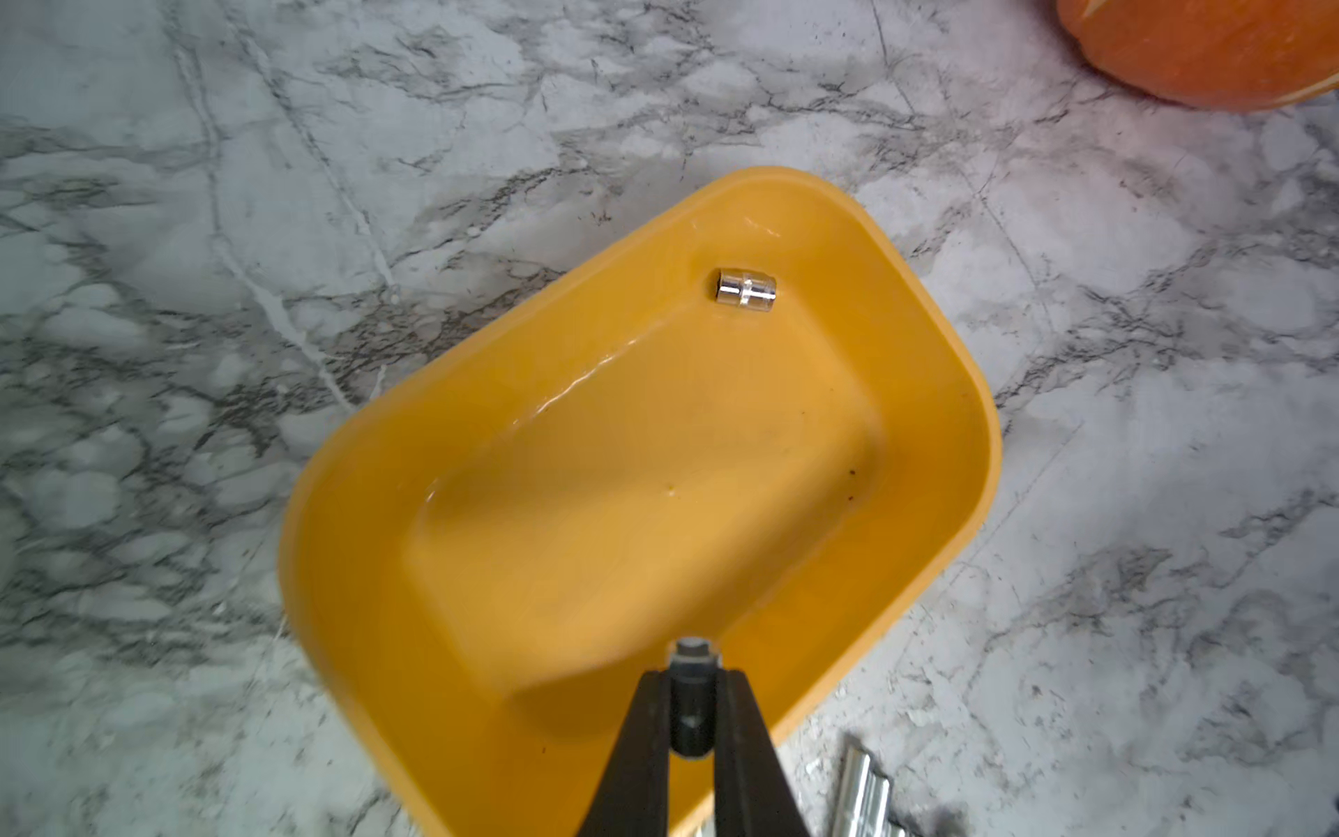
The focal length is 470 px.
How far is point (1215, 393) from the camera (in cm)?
28.6
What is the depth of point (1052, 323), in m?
0.270
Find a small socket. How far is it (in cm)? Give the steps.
Location: (746, 289)
Edges: (716, 283), (775, 295)
Span in pixels = √((775 - 716)² + (295 - 283)²) = 60 px
True span ≈ 2.9 cm
Distance = focal length × true span / span in pixels = 470 × 2.9 / 60 = 22.7 cm
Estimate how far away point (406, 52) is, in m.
0.225
